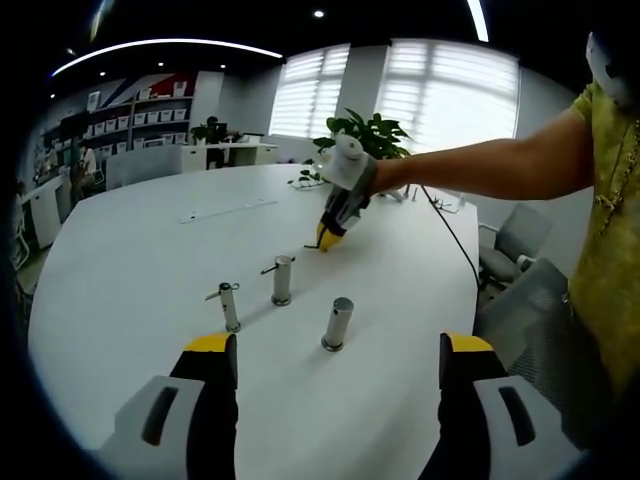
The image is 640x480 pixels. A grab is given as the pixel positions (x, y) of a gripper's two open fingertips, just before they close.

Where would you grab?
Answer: [[256, 279], [302, 278]]

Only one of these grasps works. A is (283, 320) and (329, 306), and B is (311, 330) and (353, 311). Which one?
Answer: B

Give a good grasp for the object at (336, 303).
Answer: [[318, 319], [357, 330]]

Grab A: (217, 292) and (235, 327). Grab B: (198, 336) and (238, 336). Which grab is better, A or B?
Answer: A

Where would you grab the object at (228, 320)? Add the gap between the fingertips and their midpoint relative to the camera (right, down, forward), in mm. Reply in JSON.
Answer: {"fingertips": [[199, 307], [249, 310]], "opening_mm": 56, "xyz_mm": [-115, 68, 189]}

